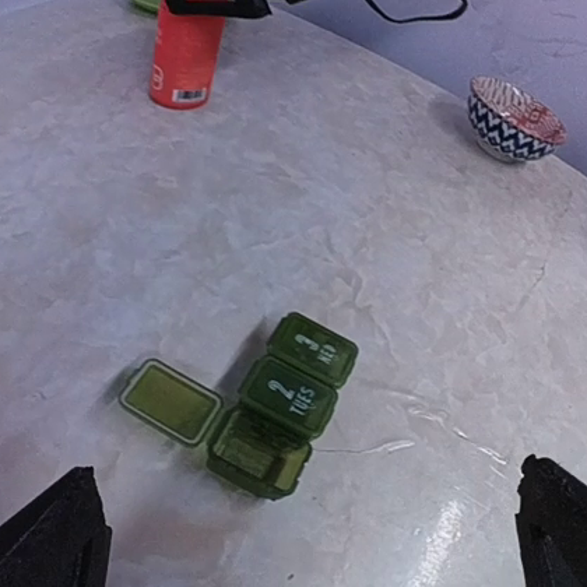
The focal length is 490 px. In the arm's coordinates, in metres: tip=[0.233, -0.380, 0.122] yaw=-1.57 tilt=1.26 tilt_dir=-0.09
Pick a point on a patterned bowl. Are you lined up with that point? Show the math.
Patterned bowl: at (519, 129)
Going straight down, the gripper lands at: (232, 570)
Offset right in the picture ≈ 0.223 m
Offset up in the picture ≈ 0.346 m
Picture right, in the arm's axes = (cos(yaw), sin(yaw)) = (cos(-1.57), sin(-1.57)) = (0.001, -1.000)
Picture up, in the arm's axes = (-sin(yaw), cos(yaw)) = (1.000, 0.001)
Move = offset right × picture right + offset up × picture up = 0.223 × (0.001, -1.000) + 0.346 × (1.000, 0.001) = (0.346, -0.223) m
Target = tip + move = (0.233, -0.380) + (0.346, -0.223) = (0.579, -0.603) m
Length of the move = √(0.346² + (-0.223)²) = 0.412 m
Lined up (within 0.02 m)? 0.412 ≥ 0.02, so no
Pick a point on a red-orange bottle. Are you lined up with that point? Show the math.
Red-orange bottle: at (186, 48)
Going straight down, the gripper lands at: (232, 570)
Offset right in the picture ≈ -0.078 m
Offset up in the picture ≈ 0.326 m
Picture right, in the arm's axes = (cos(yaw), sin(yaw)) = (cos(-1.57), sin(-1.57)) = (0.001, -1.000)
Picture up, in the arm's axes = (-sin(yaw), cos(yaw)) = (1.000, 0.001)
Move = offset right × picture right + offset up × picture up = -0.078 × (0.001, -1.000) + 0.326 × (1.000, 0.001) = (0.326, 0.078) m
Target = tip + move = (0.233, -0.380) + (0.326, 0.078) = (0.559, -0.302) m
Length of the move = √(0.326² + 0.078²) = 0.335 m
Lined up (within 0.02 m)? 0.335 ≥ 0.02, so no
